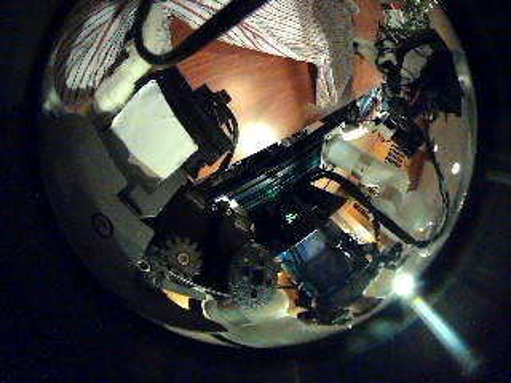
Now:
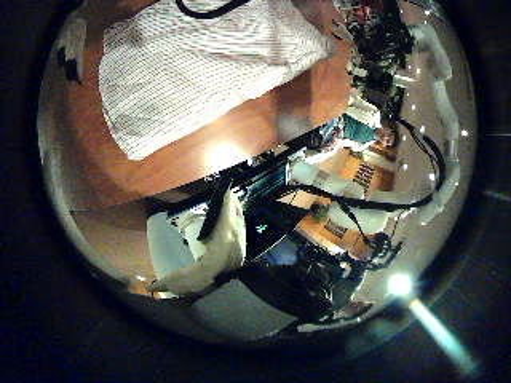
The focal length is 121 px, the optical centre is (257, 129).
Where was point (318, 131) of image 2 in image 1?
[355, 104]
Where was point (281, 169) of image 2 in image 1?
[316, 151]
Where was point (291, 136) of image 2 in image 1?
[331, 109]
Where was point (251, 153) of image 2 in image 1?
[278, 136]
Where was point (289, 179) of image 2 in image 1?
[325, 161]
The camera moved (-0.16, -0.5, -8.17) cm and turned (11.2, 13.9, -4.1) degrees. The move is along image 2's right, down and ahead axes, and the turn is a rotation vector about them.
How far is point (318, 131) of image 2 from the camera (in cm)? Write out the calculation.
In image 1: (355, 104)
Lens distortion: too large to triangulate
Estimated depth ≈ 90.9 cm
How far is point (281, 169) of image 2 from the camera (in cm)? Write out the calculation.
In image 1: (316, 151)
Lens distortion: small
With the camera's turn undone = (316, 151) rotated by (-11.2, -13.9, 4.1) degrees = (283, 177)
Shift in y = 177 − 169 = 8 px, too small to triangulate
Estimated depth ≈ 47.5 cm
